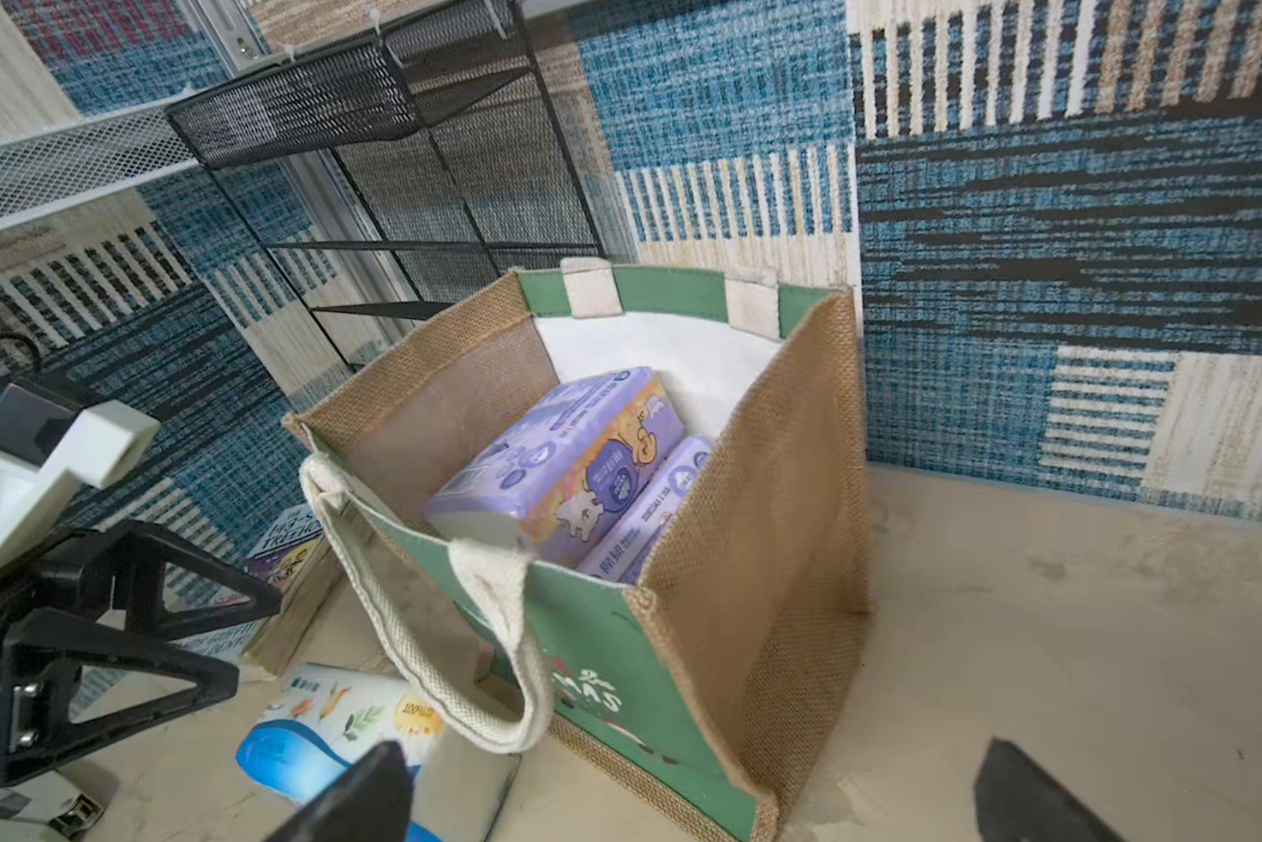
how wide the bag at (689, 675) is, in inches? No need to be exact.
I'd say 14 inches.

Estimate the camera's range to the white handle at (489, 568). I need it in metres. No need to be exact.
Estimated at 0.20 metres.

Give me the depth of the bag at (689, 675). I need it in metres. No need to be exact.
0.21 metres or so.

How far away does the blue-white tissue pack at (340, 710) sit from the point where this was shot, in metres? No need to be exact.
I'd say 0.35 metres.

